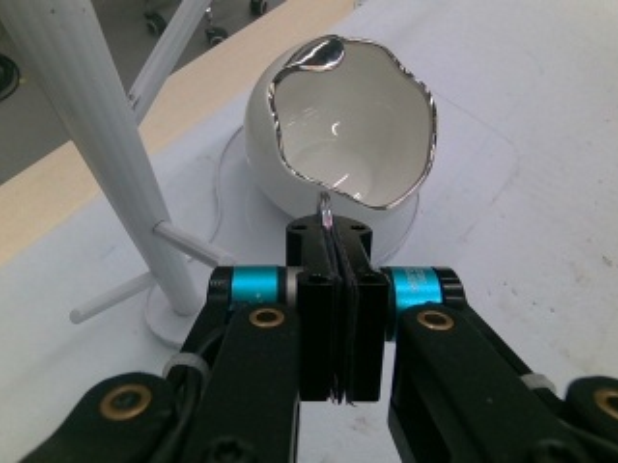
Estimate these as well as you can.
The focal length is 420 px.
Would you say point [24, 369] sits under 100 millimetres away from the camera?
Answer:
Nope
Who's farther from the camera here, the eggshell-shaped white bowl @ [352, 126] or point [8, 363]?
Answer:
The eggshell-shaped white bowl @ [352, 126]
Which of point [369, 232] and point [244, 174] is the camera farther from?
Answer:
Point [244, 174]
Hey, which is nearer the camera, point [609, 263] or point [615, 72]?
Answer:
Point [609, 263]
does the camera sit more than 160 millimetres from point [230, 195]
Answer:
Yep
